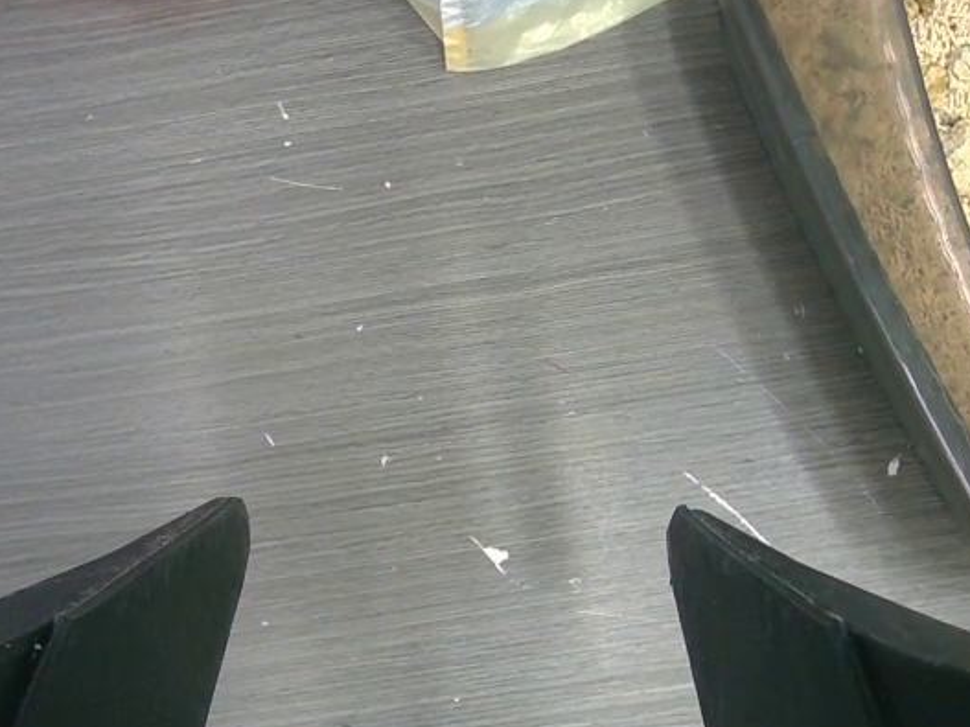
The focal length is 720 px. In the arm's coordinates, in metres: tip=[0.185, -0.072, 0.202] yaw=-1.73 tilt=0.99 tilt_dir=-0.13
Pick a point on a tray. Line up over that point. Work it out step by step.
Tray: at (880, 229)
Where the gripper would land: (477, 511)
Offset right in the picture ~ 0.155 m
Offset up in the picture ~ 0.109 m
Picture right, in the arm's axes = (cos(yaw), sin(yaw)) = (cos(-1.73), sin(-1.73)) = (-0.159, -0.987)
Picture up, in the arm's axes = (-sin(yaw), cos(yaw)) = (0.987, -0.159)
Move = offset right * picture right + offset up * picture up = 0.155 * (-0.159, -0.987) + 0.109 * (0.987, -0.159) = (0.083, -0.170) m
Goal = tip + move = (0.185, -0.072) + (0.083, -0.170) = (0.268, -0.242) m
Length of the move = sqrt(0.083**2 + (-0.170)**2) = 0.189 m
Lined up already (within 0.02 m)? 0.189 >= 0.02, so no
